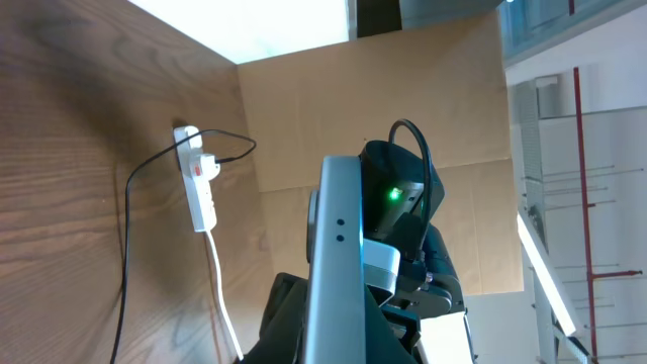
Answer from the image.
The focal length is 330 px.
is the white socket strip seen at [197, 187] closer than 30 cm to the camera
No.
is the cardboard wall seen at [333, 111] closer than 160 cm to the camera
Yes.
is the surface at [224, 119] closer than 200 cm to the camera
Yes.
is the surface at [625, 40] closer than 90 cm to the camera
No.
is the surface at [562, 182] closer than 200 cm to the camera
No.
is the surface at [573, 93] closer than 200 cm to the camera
No.
